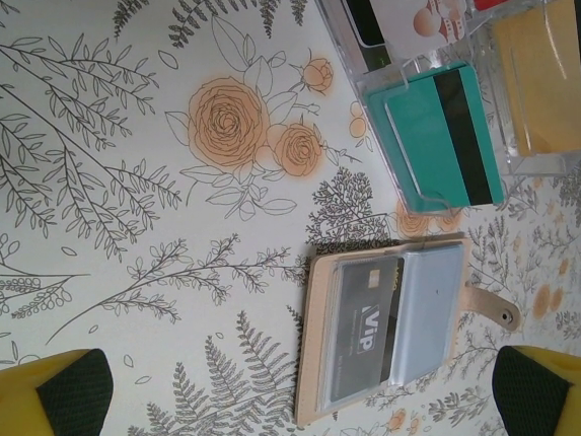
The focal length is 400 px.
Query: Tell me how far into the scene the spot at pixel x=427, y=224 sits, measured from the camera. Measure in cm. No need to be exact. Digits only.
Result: 28
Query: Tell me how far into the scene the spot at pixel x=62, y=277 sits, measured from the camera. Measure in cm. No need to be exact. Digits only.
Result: 15
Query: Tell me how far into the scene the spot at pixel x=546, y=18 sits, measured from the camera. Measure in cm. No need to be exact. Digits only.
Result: 19
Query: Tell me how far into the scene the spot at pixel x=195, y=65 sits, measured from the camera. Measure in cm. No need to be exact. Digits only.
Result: 17
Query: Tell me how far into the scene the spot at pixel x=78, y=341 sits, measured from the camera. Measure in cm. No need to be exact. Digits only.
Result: 16
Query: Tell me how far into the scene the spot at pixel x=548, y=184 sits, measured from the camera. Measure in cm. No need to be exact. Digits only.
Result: 38
